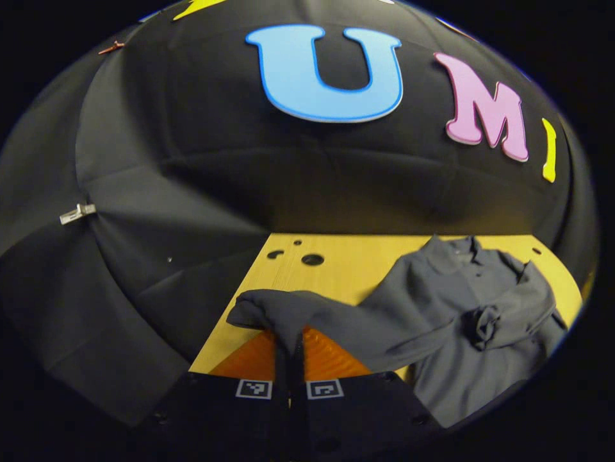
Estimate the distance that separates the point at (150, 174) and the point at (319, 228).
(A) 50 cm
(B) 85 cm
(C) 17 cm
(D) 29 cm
(A) 50 cm
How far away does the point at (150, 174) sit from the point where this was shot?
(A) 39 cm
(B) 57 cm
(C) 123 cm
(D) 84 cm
(A) 39 cm
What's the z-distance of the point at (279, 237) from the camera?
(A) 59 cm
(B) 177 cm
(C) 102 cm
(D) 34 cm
(A) 59 cm
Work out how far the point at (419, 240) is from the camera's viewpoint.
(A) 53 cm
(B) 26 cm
(A) 53 cm
